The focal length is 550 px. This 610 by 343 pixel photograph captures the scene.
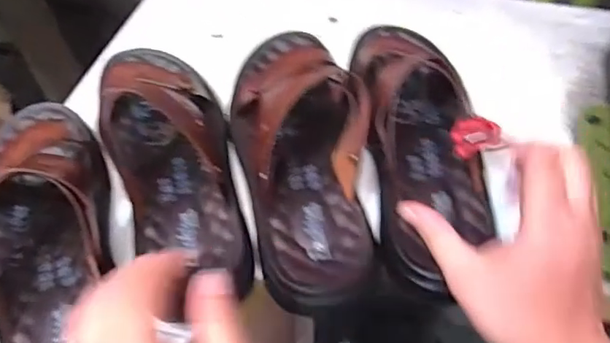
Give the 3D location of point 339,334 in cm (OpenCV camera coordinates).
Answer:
(6.8, 32.0, 108.2)

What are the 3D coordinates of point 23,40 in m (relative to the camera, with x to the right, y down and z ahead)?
(-0.665, -0.310, 1.304)

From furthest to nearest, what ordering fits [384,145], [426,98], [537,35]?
[537,35], [426,98], [384,145]

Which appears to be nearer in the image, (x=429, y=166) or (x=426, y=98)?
(x=429, y=166)

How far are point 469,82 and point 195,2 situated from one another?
33.6cm

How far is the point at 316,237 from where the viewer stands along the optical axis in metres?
0.427

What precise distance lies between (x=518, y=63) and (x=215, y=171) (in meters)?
0.362

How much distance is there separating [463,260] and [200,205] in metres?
0.217

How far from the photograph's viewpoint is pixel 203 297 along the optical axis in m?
0.292

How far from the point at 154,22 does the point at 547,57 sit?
440 millimetres

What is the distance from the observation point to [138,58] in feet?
1.822

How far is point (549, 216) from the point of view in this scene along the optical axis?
0.968ft

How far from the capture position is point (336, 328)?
105.8 cm

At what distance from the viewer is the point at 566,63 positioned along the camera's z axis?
22.82 inches

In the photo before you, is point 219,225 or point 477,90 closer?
point 219,225

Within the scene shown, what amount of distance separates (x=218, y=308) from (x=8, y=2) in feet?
4.036

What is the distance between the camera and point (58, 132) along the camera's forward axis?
45.9 cm

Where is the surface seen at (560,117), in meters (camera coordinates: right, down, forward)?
(0.246, -0.052, 0.531)

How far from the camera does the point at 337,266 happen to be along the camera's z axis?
0.405m

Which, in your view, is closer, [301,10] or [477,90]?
[477,90]

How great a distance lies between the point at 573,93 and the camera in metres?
0.551

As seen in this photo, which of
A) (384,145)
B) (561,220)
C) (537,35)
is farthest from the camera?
(537,35)

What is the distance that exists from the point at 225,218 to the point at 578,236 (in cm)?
25.4
